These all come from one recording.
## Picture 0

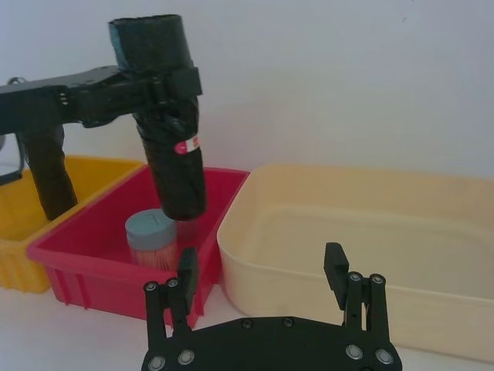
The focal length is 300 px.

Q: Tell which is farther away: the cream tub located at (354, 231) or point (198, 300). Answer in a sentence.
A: Seen from the camera, of the cream tub located at (354, 231) and point (198, 300) the further one is the cream tub located at (354, 231).
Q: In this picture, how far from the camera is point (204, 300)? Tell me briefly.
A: The camera's distance to point (204, 300) comes out to 31.9 centimetres.
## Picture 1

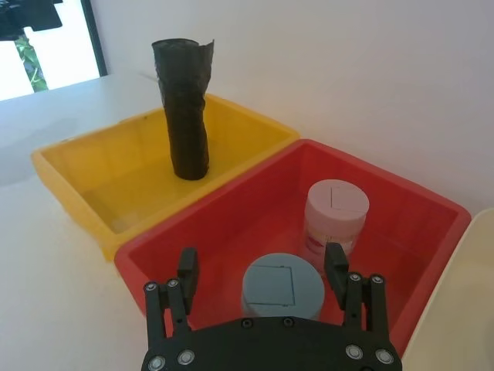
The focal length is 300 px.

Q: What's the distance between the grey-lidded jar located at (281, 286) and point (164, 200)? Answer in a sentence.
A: distance from the grey-lidded jar located at (281, 286) to point (164, 200) is roughly 21.8 centimetres
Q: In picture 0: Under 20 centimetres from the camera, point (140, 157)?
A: no
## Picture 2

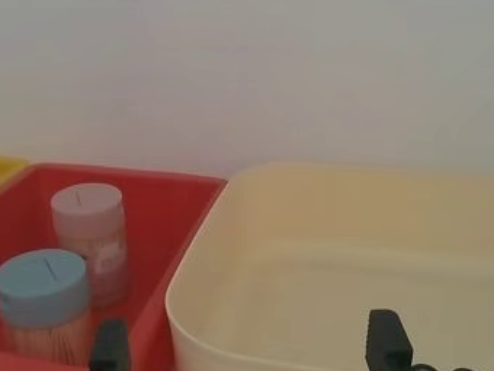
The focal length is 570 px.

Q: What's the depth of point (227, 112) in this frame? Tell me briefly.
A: Along the camera's viewing axis, point (227, 112) is 51.4 centimetres out.
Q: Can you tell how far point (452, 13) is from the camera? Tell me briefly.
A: The camera sees point (452, 13) at a depth of 42.9 centimetres.
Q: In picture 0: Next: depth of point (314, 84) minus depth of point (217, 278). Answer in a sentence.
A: Subtracting the depth of point (217, 278) from that of point (314, 84) gives 9.5 centimetres.
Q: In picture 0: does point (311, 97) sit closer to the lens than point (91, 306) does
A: no
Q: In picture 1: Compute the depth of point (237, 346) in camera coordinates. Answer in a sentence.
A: Relative to the camera, point (237, 346) sits at a depth of 10.4 centimetres.
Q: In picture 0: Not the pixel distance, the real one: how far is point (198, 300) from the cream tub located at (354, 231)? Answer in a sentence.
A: The segment joining point (198, 300) and the cream tub located at (354, 231) has a length of 24.7 centimetres.
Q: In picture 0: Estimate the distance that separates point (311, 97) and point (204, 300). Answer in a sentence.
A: Point (204, 300) lies at a distance from point (311, 97) of about 31.9 centimetres.
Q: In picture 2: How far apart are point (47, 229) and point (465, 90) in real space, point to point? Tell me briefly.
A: The estimated distance from point (465, 90) to point (47, 229) is 36.4 centimetres.
